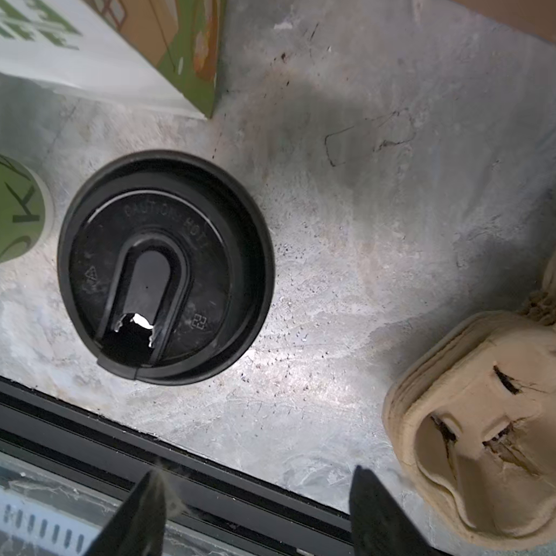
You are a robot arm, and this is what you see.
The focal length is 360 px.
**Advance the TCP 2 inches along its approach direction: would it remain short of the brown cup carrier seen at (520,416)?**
yes

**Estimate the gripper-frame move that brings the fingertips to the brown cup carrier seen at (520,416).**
right 16.2 centimetres, down 8.0 centimetres, forward 10.0 centimetres

